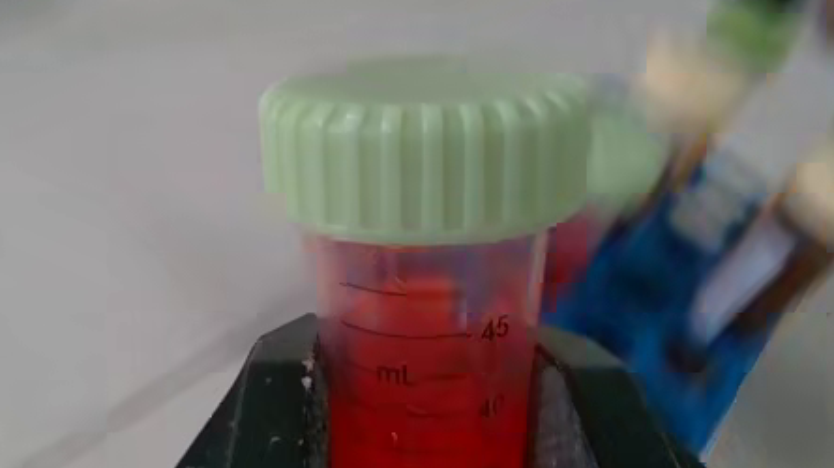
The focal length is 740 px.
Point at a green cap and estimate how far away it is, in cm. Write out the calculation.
Pixel: (390, 150)
Edge pixels: (263, 150), (589, 150)
Size in pixels = 589 - 263 = 326 px
Actual size ≈ 3.3 cm
Distance from the camera = focal length × actual size / size in pixels = 740 × 3.3 / 326 = 7.5 cm
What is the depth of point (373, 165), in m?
0.071
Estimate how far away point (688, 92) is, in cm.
24.3
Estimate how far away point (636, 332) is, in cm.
26.0
